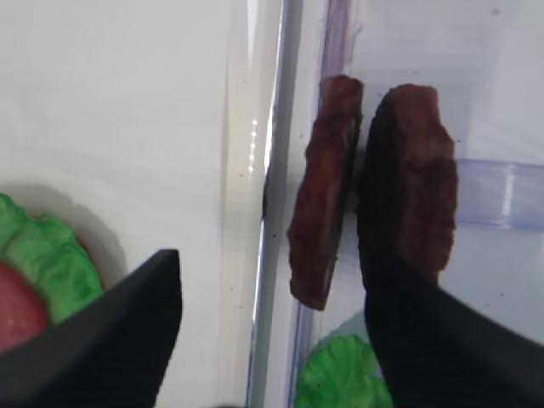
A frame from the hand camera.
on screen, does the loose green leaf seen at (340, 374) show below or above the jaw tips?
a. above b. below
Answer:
b
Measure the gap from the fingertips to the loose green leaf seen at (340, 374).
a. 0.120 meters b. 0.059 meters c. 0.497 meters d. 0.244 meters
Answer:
a
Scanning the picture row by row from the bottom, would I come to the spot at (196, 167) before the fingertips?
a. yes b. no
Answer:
b
